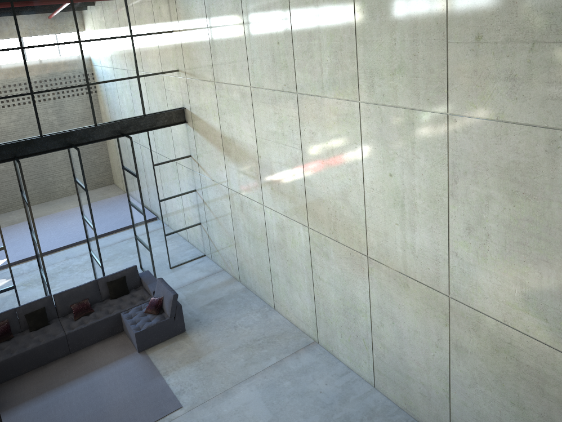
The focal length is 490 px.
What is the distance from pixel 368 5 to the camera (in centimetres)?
578

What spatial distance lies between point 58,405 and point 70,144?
485cm

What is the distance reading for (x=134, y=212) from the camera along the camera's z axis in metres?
11.8

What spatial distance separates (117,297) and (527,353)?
25.6 feet

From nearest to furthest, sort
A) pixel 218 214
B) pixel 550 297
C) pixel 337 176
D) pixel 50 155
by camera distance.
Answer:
pixel 550 297 → pixel 337 176 → pixel 218 214 → pixel 50 155

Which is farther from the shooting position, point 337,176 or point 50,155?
point 50,155

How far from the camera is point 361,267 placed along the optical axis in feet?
24.8

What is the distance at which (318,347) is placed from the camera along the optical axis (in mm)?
9217

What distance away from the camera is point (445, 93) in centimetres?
529

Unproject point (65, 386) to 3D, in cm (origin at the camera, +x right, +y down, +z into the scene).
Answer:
(-367, 295, 892)

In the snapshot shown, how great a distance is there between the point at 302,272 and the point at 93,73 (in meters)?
5.92

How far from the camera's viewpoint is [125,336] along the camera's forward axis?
33.0 ft

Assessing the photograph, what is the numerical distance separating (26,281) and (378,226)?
954 centimetres

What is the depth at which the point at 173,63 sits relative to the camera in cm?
1093

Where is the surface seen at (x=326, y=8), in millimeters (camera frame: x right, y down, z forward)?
(617, -2728, 6400)

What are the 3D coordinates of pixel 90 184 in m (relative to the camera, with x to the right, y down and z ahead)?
(-7.12, -0.99, 18.49)

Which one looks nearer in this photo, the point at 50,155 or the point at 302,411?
the point at 302,411

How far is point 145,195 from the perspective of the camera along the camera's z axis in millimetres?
15896

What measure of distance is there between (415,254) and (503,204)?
1579mm

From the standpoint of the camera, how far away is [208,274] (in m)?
12.0

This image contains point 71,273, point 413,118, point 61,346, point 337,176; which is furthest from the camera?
point 71,273

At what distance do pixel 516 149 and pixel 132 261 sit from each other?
10.3 meters

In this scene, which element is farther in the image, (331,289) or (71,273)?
(71,273)
